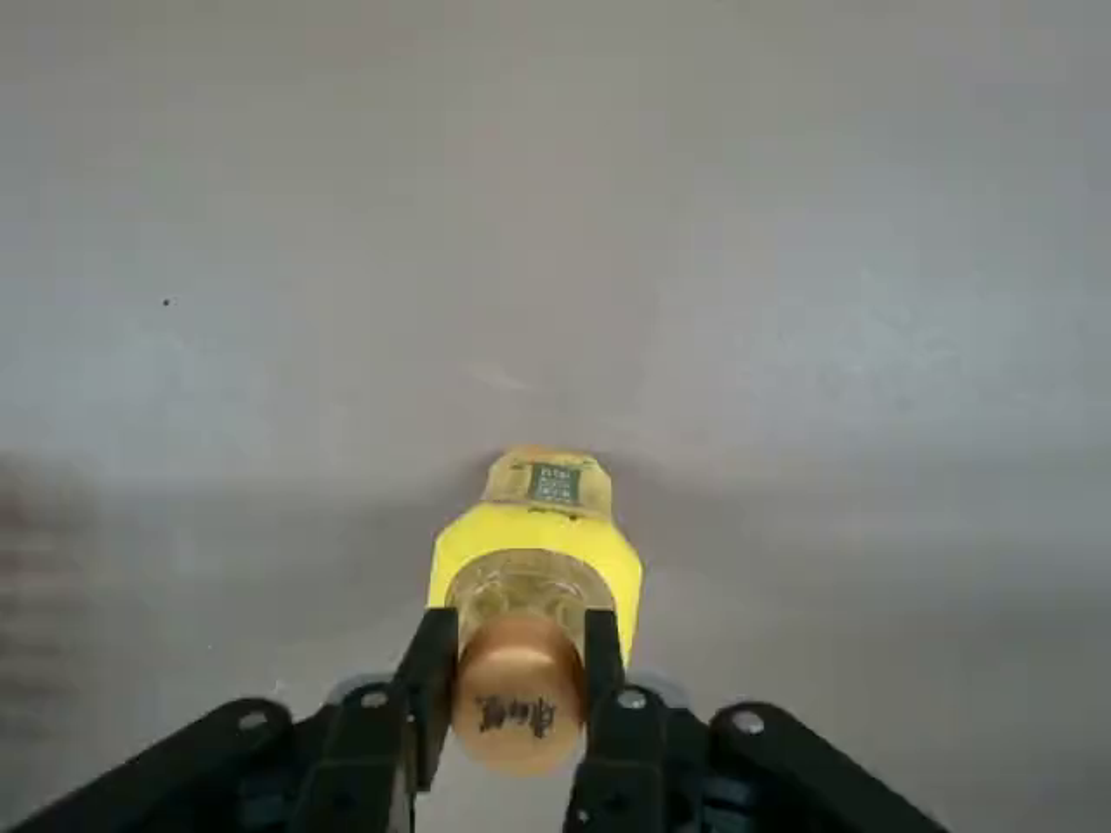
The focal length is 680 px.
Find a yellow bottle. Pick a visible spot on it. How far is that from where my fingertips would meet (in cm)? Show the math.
Where the fingertips would meet: at (522, 644), depth ≈ 15.6 cm
Yellow bottle: at (539, 554), depth ≈ 18.1 cm
Forward = object depth − fingertip depth = 18.1 − 15.6 = 2.5 cm
Right of the fingertips ≈ 0.3 cm
Down from the fingertips ≈ -1.6 cm
Total distance = √(forward² + right² + down²) = √(2.5² + 0.3² + (-1.6)²) = 3.0 cm
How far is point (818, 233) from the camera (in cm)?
37.4
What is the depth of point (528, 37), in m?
0.37
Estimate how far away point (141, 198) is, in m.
0.37
